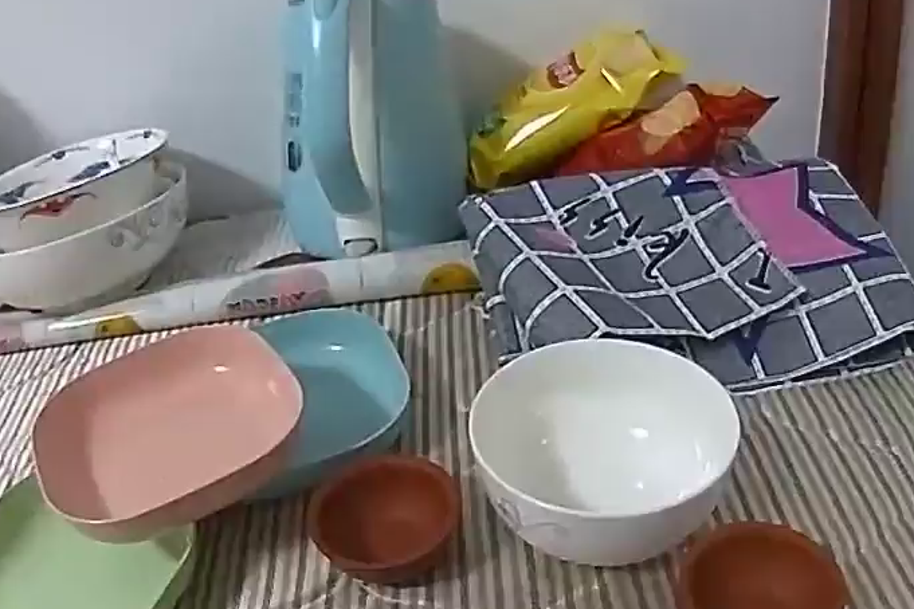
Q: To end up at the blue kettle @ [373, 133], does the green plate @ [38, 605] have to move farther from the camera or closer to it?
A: farther
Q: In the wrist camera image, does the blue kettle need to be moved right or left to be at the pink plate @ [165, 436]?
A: left
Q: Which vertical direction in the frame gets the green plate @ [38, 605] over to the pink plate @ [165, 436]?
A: up
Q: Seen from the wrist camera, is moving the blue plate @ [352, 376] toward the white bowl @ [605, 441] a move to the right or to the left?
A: right
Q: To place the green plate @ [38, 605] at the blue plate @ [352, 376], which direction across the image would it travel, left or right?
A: right
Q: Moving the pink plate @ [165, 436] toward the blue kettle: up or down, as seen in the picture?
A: up
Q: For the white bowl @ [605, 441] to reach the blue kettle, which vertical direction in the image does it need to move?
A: up
